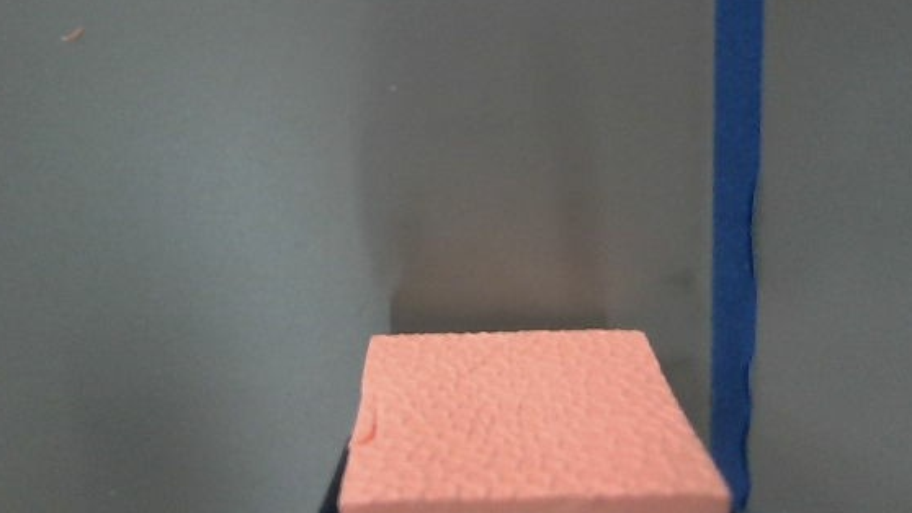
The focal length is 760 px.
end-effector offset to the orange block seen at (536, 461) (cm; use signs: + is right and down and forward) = 0.1, -2.2, -4.0
